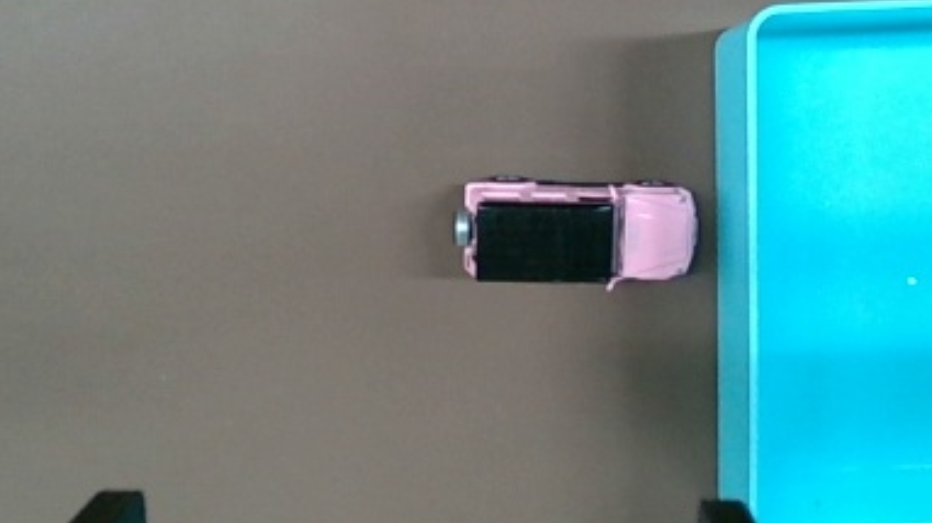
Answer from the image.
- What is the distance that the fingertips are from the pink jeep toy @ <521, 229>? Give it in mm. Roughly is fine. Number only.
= 324
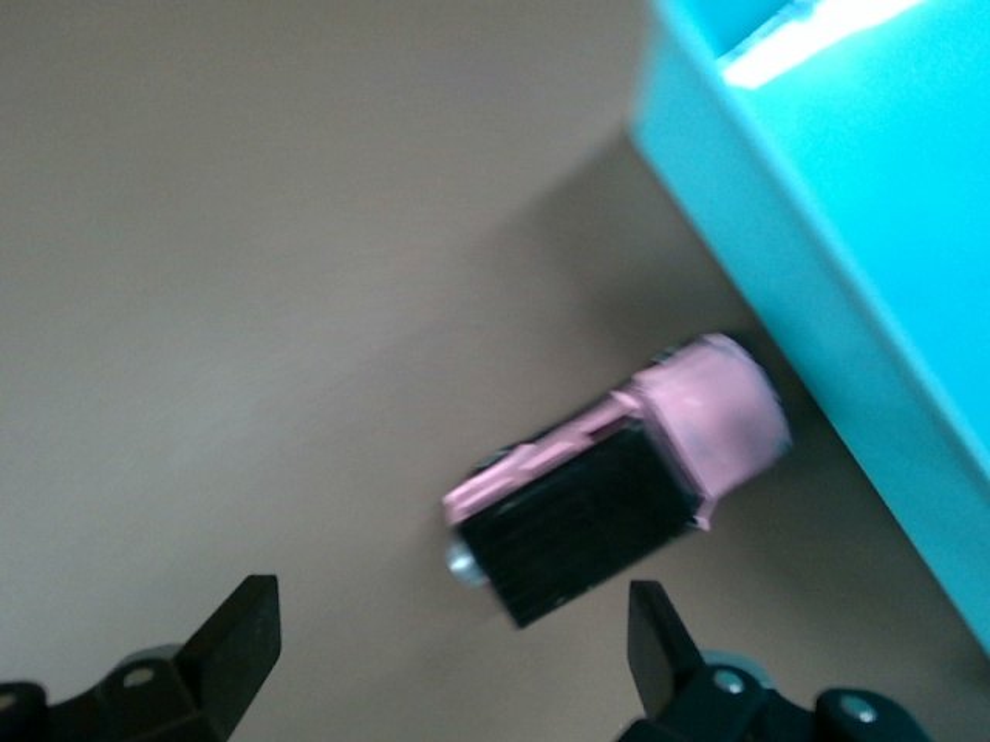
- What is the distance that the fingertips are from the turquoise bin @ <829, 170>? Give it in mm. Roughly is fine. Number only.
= 211
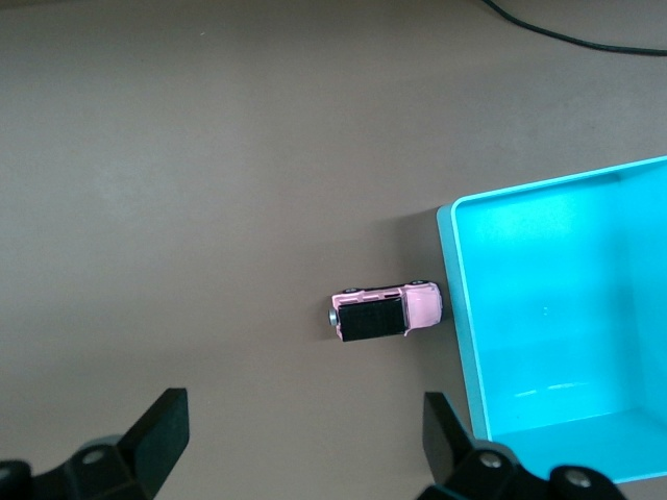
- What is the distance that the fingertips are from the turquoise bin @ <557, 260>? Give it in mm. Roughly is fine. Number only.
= 431
